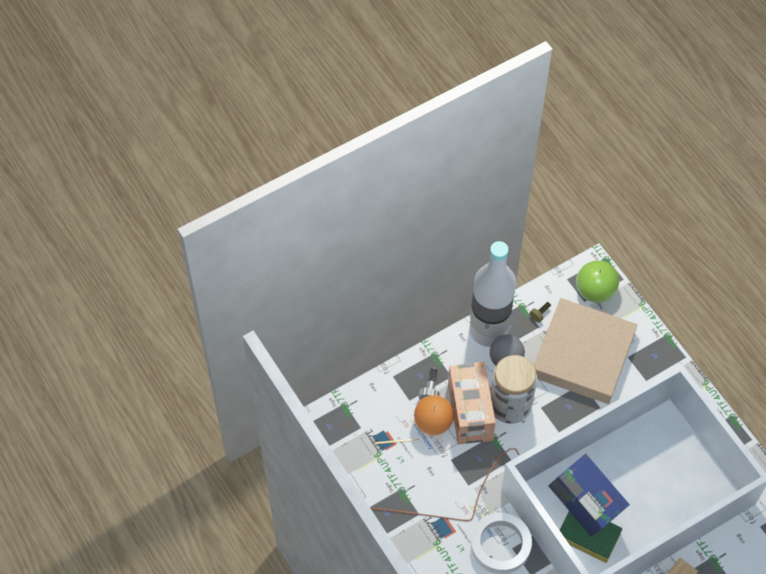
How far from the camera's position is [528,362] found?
2848 mm

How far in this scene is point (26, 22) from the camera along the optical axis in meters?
4.199

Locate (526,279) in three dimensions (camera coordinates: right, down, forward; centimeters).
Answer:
(34.5, -1.9, 381.7)

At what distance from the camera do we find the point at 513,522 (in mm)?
2817

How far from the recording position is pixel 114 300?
378.6 cm

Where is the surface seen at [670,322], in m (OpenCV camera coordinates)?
(0.683, 0.084, 3.760)

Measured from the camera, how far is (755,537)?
9.281 ft

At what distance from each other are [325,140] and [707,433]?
4.905ft

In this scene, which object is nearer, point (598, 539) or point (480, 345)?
point (598, 539)

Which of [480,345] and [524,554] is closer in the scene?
[524,554]

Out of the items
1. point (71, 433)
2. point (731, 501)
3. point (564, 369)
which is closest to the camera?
point (731, 501)

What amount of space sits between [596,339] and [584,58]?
4.467ft

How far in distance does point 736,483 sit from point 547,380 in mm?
392

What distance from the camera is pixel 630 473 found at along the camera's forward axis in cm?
288.6

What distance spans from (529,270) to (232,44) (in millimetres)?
1017

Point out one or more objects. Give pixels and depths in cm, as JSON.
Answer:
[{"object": "jar", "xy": [513, 389], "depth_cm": 282.2}, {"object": "box", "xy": [471, 403], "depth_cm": 287.0}]

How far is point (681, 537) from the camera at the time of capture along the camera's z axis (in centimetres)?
273.7

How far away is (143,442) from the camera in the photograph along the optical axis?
3605mm
